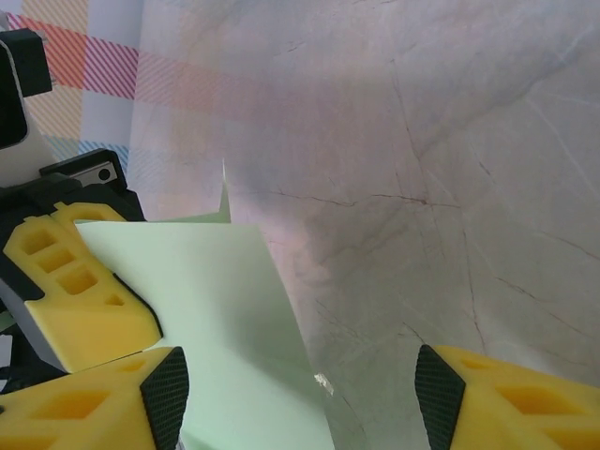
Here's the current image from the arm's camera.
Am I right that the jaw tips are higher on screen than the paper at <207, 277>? no
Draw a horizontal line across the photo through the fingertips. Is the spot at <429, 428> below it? yes
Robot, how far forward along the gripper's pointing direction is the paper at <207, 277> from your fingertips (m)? 0.016
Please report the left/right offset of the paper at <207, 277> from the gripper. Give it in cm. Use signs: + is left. 2.5
